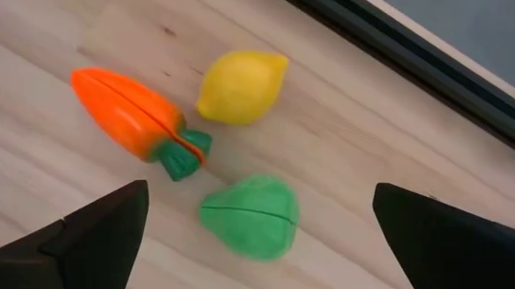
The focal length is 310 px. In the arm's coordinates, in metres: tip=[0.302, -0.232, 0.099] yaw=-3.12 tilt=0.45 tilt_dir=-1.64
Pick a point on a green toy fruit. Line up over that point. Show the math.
Green toy fruit: at (248, 212)
Going straight down, the gripper lands at: (242, 186)
Gap right in the picture ≈ 0.004 m
Gap up in the picture ≈ -0.014 m
Picture right, in the arm's axes = (cos(yaw), sin(yaw)) = (cos(-3.12), sin(-3.12)) = (-1.000, -0.022)
Picture up, in the arm's axes = (-sin(yaw), cos(yaw)) = (0.022, -1.000)
Move = gap right × picture right + gap up × picture up = 0.004 × (-1.000, -0.022) + (-0.014) × (0.022, -1.000) = (-0.004, 0.014) m
New position = tip + move = (0.302, -0.232) + (-0.004, 0.014) = (0.298, -0.218) m
Length of the move = √((-0.004)² + 0.014²) = 0.015 m
Lined up before moving (within 0.02 m)? 0.015 < 0.02, so yes
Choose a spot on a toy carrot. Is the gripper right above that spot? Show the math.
Toy carrot: at (141, 120)
Going straight down, the gripper lands at: (242, 186)
Gap right in the picture ≈ -0.056 m
Gap up in the picture ≈ 0.036 m
Picture right, in the arm's axes = (cos(yaw), sin(yaw)) = (cos(-3.12), sin(-3.12)) = (-1.000, -0.022)
Picture up, in the arm's axes = (-sin(yaw), cos(yaw)) = (0.022, -1.000)
Move = gap right × picture right + gap up × picture up = -0.056 × (-1.000, -0.022) + 0.036 × (0.022, -1.000) = (0.057, -0.035) m
New position = tip + move = (0.302, -0.232) + (0.057, -0.035) = (0.359, -0.267) m
Length of the move = √(0.057² + (-0.035)²) = 0.067 m
Lined up (within 0.02 m)? 0.067 ≥ 0.02, so no
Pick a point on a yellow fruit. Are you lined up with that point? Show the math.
Yellow fruit: at (243, 78)
Going straight down, the gripper lands at: (242, 186)
Gap right in the picture ≈ 0.000 m
Gap up in the picture ≈ 0.062 m
Picture right, in the arm's axes = (cos(yaw), sin(yaw)) = (cos(-3.12), sin(-3.12)) = (-1.000, -0.022)
Picture up, in the arm's axes = (-sin(yaw), cos(yaw)) = (0.022, -1.000)
Move = gap right × picture right + gap up × picture up = 0.000 × (-1.000, -0.022) + 0.062 × (0.022, -1.000) = (0.001, -0.062) m
New position = tip + move = (0.302, -0.232) + (0.001, -0.062) = (0.303, -0.294) m
Length of the move = √(0.001² + (-0.062)²) = 0.062 m
Lined up (within 0.02 m)? 0.062 ≥ 0.02, so no
